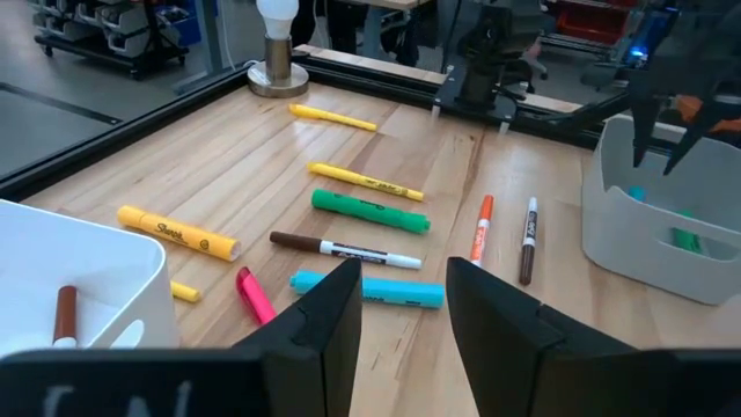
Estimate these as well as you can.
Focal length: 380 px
Q: With zero at the image's left edge, would a horizontal ruler reading at the slim brown-capped marker at 65,322 exceed one at the light blue marker at 420,294?
A: no B: yes
A: A
Q: With the gripper at the image centre, which of its sides is more likely to bump the pink marker at 252,295, right or left?
A: right B: left
A: B
Q: To push the yellow marker at 330,172 away from the slim brown-capped marker at 65,322, which side of the yellow marker at 330,172 does my hand go on, right or left, from the camera's view?
A: right B: left
A: B
Q: Pulled directly away from the camera, would the yellow marker at 330,172 lead the way ahead of the slim brown-capped marker at 65,322?
A: yes B: no
A: A
